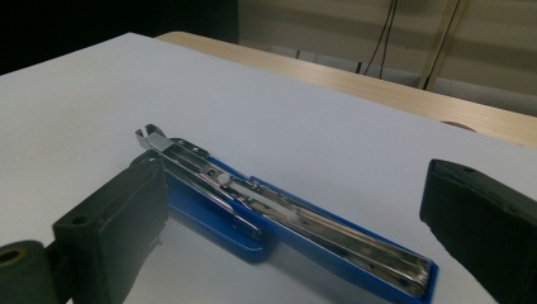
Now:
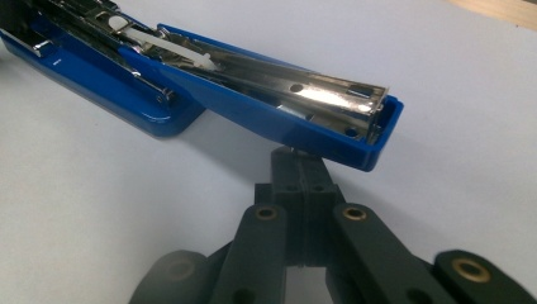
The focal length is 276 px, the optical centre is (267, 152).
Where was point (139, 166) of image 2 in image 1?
[240, 289]
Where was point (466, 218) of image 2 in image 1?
out of view
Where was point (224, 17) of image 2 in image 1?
[283, 152]
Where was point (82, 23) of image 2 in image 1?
[197, 177]
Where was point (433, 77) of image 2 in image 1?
hidden
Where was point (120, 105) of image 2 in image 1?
[223, 237]
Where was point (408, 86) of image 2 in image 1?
hidden
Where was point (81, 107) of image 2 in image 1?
[189, 236]
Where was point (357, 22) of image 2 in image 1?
[388, 150]
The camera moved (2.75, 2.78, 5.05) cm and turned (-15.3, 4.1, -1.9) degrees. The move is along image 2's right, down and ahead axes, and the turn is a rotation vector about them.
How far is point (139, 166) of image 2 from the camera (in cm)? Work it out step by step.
Match in image 1: (240, 289)
Lens distortion: small
Without the rotation = (240, 289) rotated by (15.3, -4.1, 1.9) degrees = (220, 206)
Parallax in x = 220 − 139 = 81 px
Pixels from centre = 220 − 267 = -47 px
Depth = (focal length × move right − pixels from centre × move ahead) / parallax = (276 × 2.75 − (-47) × 5.05) / 81 = (759 − (-237.35)) / 81 = 996.35 / 81 = 12.3 cm
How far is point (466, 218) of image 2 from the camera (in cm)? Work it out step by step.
Match in image 1: out of view, so can't triangulate
Depth ≈ 11.6 cm
